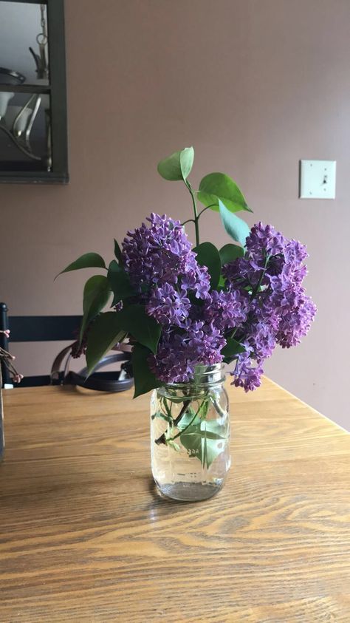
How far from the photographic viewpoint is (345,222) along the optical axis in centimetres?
156

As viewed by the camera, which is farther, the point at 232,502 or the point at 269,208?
the point at 269,208

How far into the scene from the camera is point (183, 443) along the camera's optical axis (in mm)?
531

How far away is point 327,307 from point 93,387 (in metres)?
0.94

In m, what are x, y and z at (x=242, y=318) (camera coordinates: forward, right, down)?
(0.49, 0.07, 0.01)

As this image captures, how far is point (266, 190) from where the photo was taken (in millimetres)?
1490

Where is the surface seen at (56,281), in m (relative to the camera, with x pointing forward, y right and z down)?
(1.40, -0.33, -0.08)

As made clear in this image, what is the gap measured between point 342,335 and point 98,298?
1245 mm

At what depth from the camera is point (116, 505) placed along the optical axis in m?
0.52

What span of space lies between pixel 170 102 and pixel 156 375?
3.72 ft

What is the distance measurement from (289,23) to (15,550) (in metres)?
1.52

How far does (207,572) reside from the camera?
1.36 feet

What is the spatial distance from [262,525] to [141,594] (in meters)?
0.15

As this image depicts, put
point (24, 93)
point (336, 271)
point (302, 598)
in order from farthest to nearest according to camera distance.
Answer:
1. point (336, 271)
2. point (24, 93)
3. point (302, 598)

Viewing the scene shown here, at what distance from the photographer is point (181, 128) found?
4.64 ft

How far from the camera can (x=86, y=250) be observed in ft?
4.61

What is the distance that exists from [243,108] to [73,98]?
1.59 ft

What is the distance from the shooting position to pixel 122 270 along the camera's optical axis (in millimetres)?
494

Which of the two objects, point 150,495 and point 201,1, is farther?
point 201,1

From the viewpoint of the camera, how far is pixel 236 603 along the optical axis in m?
0.38

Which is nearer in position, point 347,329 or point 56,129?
point 56,129

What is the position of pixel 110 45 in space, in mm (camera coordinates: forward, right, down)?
(1347, -175, -718)

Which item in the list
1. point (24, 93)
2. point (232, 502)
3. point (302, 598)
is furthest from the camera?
point (24, 93)
